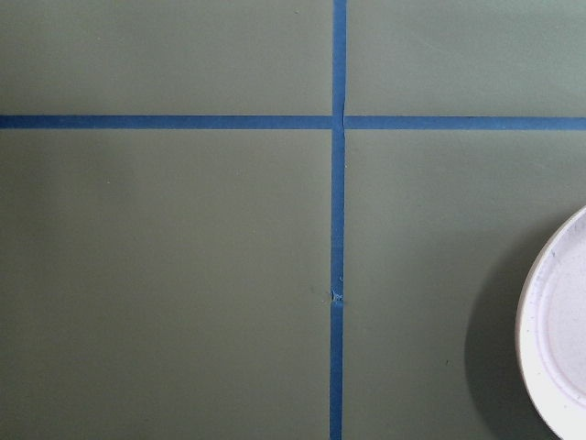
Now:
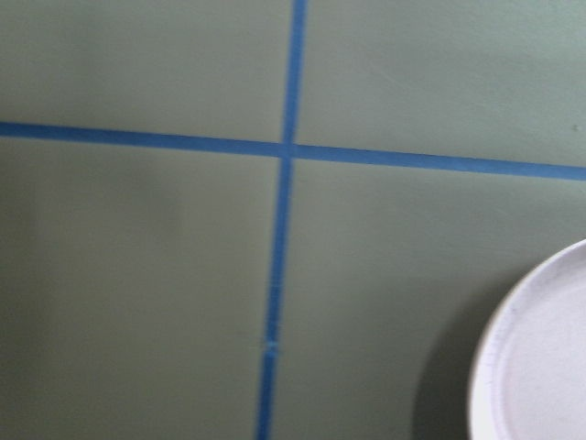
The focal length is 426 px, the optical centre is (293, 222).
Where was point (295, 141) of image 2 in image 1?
[345, 113]
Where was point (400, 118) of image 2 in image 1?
[442, 84]
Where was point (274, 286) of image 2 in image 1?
[335, 246]
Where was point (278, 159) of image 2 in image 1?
[331, 131]
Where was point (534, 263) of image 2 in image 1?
[570, 209]
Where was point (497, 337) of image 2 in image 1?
[539, 278]
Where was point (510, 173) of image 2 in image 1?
[547, 128]
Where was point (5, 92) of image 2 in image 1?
[80, 88]
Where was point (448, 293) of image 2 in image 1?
[492, 242]
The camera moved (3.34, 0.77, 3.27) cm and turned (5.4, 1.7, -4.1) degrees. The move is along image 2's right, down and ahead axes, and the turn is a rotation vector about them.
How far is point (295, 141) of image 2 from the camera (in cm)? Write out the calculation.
Same point in image 1: (345, 113)
Lens distortion: small
Without the rotation = (345, 113) rotated by (-5.4, -1.7, 4.1) degrees = (337, 159)
Shift in x = 337 - 295 = 42 px
Pixels from centre = 337 - 293 = 44 px
Depth = (focal length * move right - pixels from centre * move ahead) / shift = (426 * 3.34 - 44 * 3.27) / 42 = (1422.84 - 143.88) / 42 = 1278.96 / 42 = 30.5 cm
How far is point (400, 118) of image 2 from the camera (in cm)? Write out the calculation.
Same point in image 1: (442, 84)
Lens distortion: small
Without the rotation = (442, 84) rotated by (-5.4, -1.7, 4.1) degrees = (432, 138)
Shift in x = 432 - 400 = 32 px
Pixels from centre = 432 - 293 = 139 px
Depth = (focal length * move right - pixels from centre * move ahead) / shift = (426 * 3.34 - 139 * 3.27) / 32 = (1422.84 - 454.53) / 32 = 968.31 / 32 = 30.3 cm
